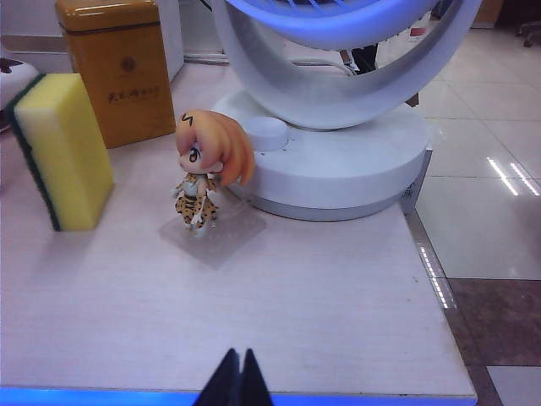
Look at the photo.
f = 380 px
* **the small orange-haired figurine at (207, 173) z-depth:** 27 cm
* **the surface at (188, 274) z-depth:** 27 cm
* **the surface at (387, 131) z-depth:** 34 cm
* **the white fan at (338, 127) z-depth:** 34 cm
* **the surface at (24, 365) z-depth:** 21 cm
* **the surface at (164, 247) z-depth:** 29 cm
